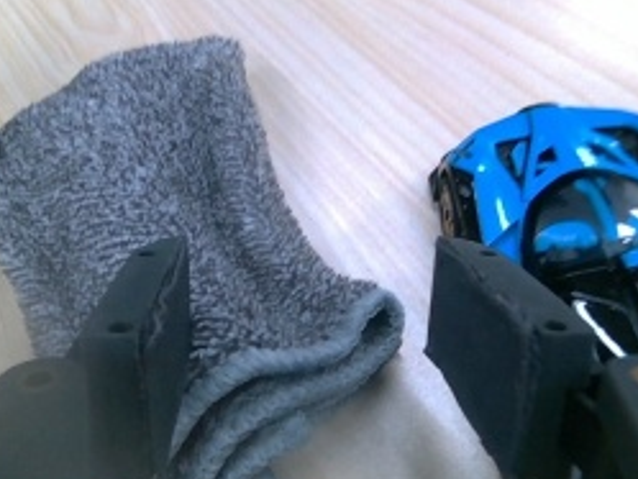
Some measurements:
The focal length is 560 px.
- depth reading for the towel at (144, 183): 144 mm
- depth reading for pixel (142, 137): 156 mm
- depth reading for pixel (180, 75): 167 mm
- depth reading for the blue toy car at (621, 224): 136 mm
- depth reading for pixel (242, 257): 131 mm
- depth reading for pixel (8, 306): 171 mm
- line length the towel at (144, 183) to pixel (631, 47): 167 mm
